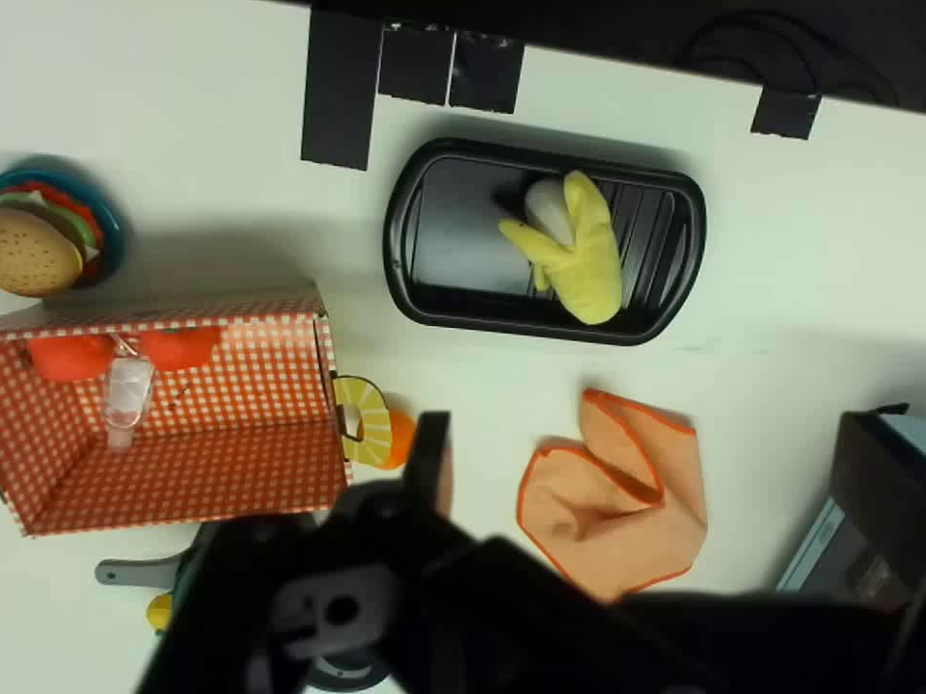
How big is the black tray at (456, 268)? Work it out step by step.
Actual span ≈ 25.5 cm
Opposite edges: (386, 225), (701, 259)
Span in the image = √((701 − 386)² + (259 − 225)²) = 317 px
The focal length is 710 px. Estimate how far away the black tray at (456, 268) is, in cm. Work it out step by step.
Depth = focal length × actual span / span in the image = 710 × 25.5 / 317 = 57.1 cm
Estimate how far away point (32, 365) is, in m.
0.555
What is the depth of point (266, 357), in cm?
61.0
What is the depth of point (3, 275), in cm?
48.7
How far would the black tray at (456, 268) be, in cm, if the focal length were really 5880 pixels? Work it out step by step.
Depth = focal length × actual span / span in the image = 5880 × 25.5 / 317 = 473.0 cm
